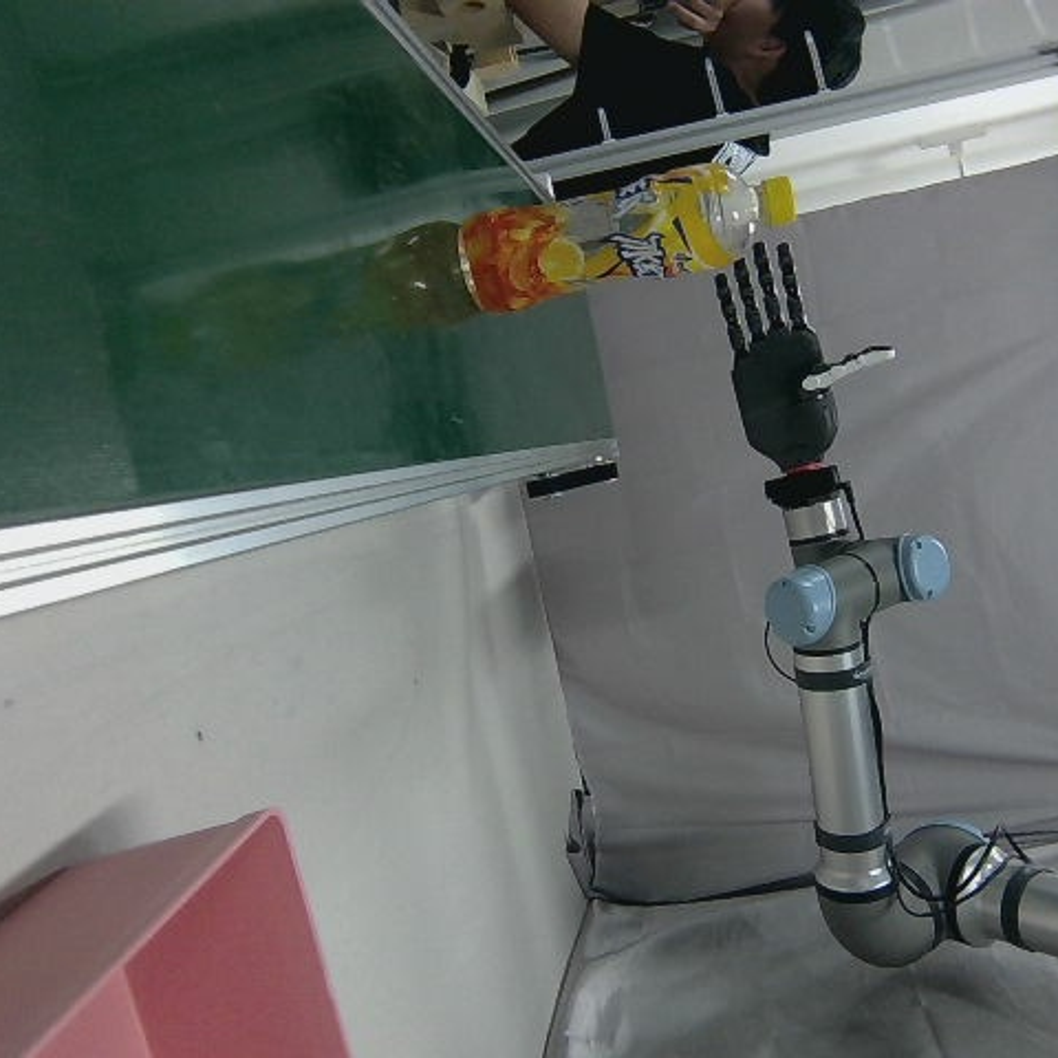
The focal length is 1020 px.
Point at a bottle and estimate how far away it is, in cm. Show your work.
Location: (679, 221)
Edges: (575, 199), (593, 283)
Apparent size = sqrt((593 - 575)^2 + (283 - 199)^2) = 86 px
Real size: about 5.5 cm
Depth = focal length * real size / apparent size = 1020 * 5.5 / 86 = 65.2 cm
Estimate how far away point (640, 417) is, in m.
1.520
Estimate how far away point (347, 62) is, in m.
0.495
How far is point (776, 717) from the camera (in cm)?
156.8
